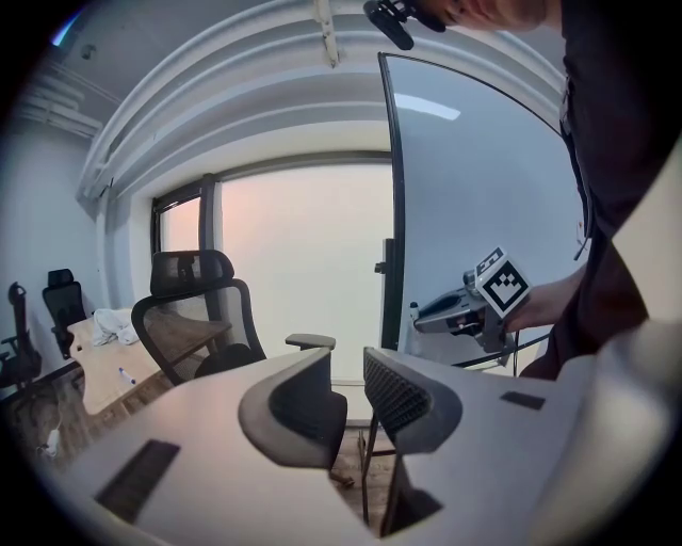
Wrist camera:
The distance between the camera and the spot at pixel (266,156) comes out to 899 mm.
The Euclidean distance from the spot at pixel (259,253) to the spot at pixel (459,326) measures 1191 mm.
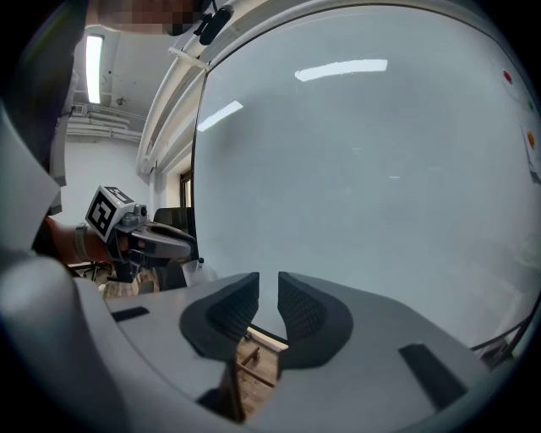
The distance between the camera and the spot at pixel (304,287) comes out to 79 mm.
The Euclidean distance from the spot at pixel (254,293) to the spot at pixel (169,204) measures 2612 mm.
